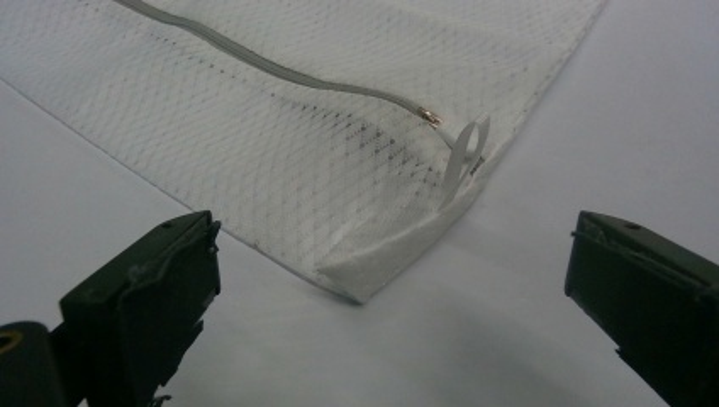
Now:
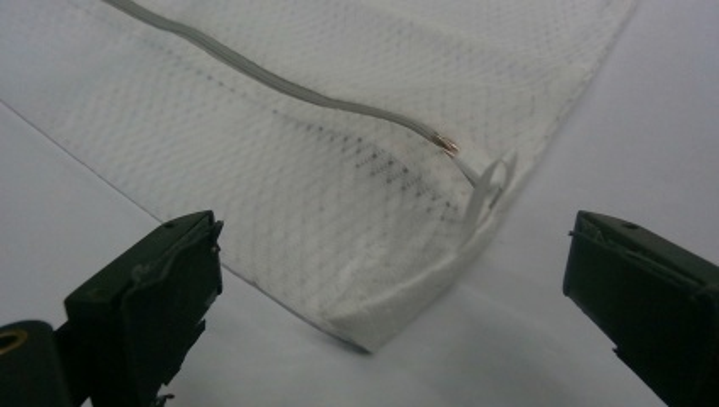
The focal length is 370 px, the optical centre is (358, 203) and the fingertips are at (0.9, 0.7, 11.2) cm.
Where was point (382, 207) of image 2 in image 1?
[371, 175]
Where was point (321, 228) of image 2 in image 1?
[315, 194]
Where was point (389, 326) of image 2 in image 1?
[377, 277]
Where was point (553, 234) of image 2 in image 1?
[533, 198]
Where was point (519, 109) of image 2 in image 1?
[499, 85]
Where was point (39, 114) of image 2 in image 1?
[55, 103]
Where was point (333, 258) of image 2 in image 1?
[326, 221]
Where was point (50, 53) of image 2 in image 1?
[63, 48]
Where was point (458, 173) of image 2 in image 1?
[440, 142]
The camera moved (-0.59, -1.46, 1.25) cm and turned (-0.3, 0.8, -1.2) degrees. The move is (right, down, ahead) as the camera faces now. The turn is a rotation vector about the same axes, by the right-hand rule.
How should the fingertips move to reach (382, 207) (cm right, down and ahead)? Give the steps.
Same point in image 1: (371, 175)
Lens distortion: small
Corrected for the turn = (371, 175) rotated by (0.3, -0.8, 1.2) degrees = (366, 173)
Disparity in y = 173 − 207 = -34 px
Pixels from centre = 173 − 203 = -30 px
Depth = (focal length × move down − pixels from centre × move ahead) ÷ disparity = (370 × (-1.46) − (-30) × 1.25) ÷ (-34) = (-540.2 − (-37.5)) ÷ (-34) = -502.7 ÷ (-34) = 14.8 cm
Right of the camera = (x − centre x) × depth ÷ focal length = (382 − 358) × 14.8 ÷ 370 = 1.0 cm
Down from the camera = (y − centre y) × depth ÷ focal length = (207 − 203) × 14.8 ÷ 370 = 0.2 cm
Offset = (right, down, depth) − fingertips = (1.0, 0.2, 14.8) − (0.9, 0.7, 11.2) = (0.1, -0.5, 3.6) cm
Between the fingers? no
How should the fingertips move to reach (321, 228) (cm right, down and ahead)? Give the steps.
Same point in image 1: (315, 194)
Lens distortion: small
Corrected for the turn = (315, 194) rotated by (0.3, -0.8, 1.2) degrees = (310, 191)
Disparity in y = 191 − 228 = -37 px
Pixels from centre = 191 − 203 = -12 px
Depth = (focal length × move down − pixels from centre × move ahead) ÷ disparity = (370 × (-1.46) − (-12) × 1.25) ÷ (-37) = (-540.2 − (-15)) ÷ (-37) = -525.2 ÷ (-37) = 14.2 cm
Right of the camera = (x − centre x) × depth ÷ focal length = (321 − 358) × 14.2 ÷ 370 = -1.4 cm
Down from the camera = (y − centre y) × depth ÷ focal length = (228 − 203) × 14.2 ÷ 370 = 1.0 cm
Offset = (right, down, depth) − fingertips = (-1.4, 1.0, 14.2) − (0.9, 0.7, 11.2) = (-2.3, 0.3, 3.0) cm
Between the fingers? no
